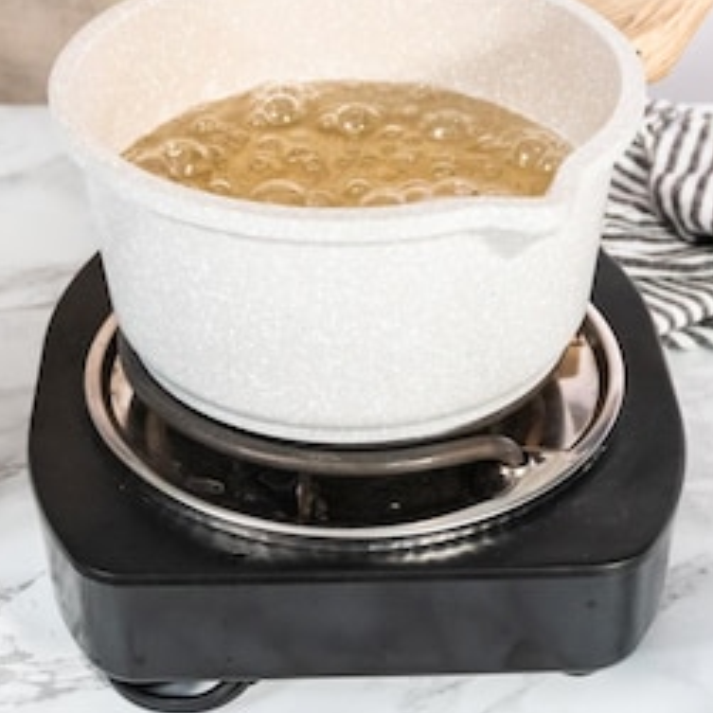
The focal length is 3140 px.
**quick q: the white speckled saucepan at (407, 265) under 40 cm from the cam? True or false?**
False.

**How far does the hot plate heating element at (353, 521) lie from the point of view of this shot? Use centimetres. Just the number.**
97.4

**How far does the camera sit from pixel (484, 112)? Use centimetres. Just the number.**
106.8

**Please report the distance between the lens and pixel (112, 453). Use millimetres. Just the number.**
1001

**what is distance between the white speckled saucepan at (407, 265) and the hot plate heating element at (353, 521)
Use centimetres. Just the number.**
9.1

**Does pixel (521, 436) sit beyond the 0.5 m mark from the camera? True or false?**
True.

